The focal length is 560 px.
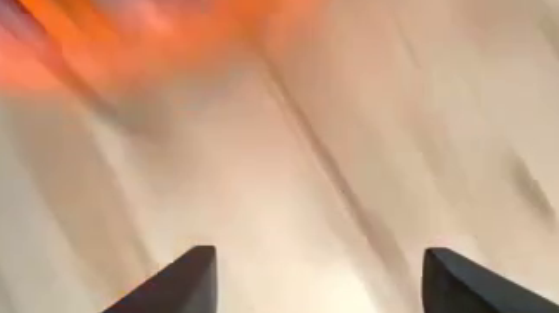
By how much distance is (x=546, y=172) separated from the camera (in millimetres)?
238

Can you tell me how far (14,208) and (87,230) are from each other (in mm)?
46

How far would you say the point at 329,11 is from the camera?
264mm

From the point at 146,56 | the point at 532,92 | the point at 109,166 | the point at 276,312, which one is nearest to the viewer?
the point at 146,56

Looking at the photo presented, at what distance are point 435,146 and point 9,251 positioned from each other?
22.9cm

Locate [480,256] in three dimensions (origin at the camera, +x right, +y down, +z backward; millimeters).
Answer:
(87, 44, -243)

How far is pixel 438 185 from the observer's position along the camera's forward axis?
0.815ft

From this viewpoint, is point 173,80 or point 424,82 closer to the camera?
point 424,82

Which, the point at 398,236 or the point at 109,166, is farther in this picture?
the point at 109,166

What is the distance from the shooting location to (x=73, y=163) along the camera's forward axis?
29.5cm

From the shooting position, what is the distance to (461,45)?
248 mm

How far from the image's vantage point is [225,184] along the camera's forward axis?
0.274 metres

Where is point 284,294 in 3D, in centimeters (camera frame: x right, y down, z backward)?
(0.2, 6.6, -26.4)

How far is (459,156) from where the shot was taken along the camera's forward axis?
9.71 inches

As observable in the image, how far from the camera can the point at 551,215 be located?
0.775 ft

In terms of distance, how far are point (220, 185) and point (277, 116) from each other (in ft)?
0.143

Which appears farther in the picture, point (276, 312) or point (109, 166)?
point (109, 166)

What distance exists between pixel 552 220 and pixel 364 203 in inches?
3.15

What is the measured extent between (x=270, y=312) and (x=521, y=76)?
15.5cm

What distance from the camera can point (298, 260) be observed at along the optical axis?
263 millimetres

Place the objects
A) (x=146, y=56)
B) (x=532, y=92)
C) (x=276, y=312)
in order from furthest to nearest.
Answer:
1. (x=276, y=312)
2. (x=532, y=92)
3. (x=146, y=56)

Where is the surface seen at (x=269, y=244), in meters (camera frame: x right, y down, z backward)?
(-0.005, 0.042, -0.267)

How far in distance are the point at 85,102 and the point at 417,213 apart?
0.580 feet
